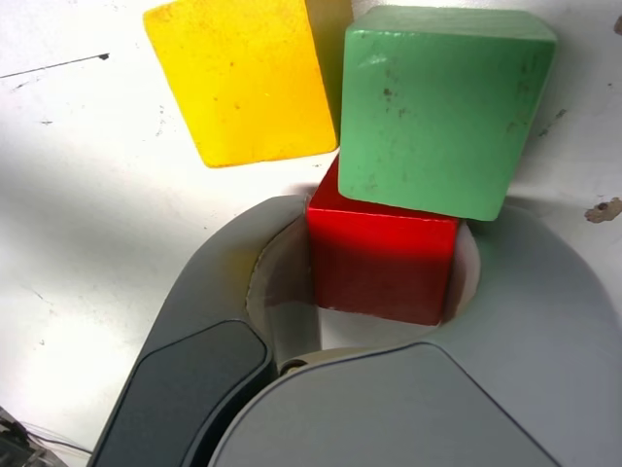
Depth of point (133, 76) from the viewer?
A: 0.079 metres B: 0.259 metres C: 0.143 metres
C
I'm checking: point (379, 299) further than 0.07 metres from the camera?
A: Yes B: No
A
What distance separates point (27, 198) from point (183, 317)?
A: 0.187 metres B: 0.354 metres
A
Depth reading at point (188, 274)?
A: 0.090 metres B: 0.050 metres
A
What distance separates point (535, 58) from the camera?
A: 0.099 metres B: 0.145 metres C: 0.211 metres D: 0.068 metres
D
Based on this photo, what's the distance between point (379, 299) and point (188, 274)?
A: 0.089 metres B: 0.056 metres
B
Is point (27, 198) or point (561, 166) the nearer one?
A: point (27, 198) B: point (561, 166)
B
